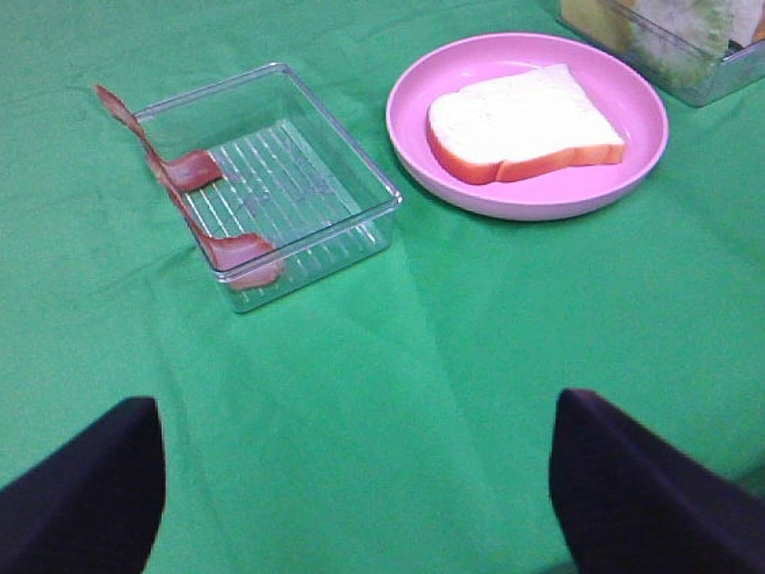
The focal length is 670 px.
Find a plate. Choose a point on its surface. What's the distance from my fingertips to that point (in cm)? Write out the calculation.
Where the fingertips would meet: at (354, 440), depth ≈ 12.1 cm
Plate: at (572, 191), depth ≈ 49.7 cm
Ahead = object depth - fingertip depth = 49.7 - 12.1 = 37.6 cm
Right of the fingertips ≈ 16.1 cm
Down from the fingertips ≈ -8.6 cm
Straight-line distance = √(ahead² + right² + down²) = √(37.6² + 16.1² + (-8.6)²) = 41.8 cm
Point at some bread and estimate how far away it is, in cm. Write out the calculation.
Pixel: (527, 124)
Edges: (428, 141), (598, 111)
Apparent size = √((598 - 428)² + (141 - 111)²) = 173 px
True size ≈ 13.2 cm
Depth = focal length · true size / apparent size = 670 · 13.2 / 173 = 51.1 cm
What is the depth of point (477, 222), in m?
0.488
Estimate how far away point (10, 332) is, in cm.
44.7
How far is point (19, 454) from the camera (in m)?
0.390
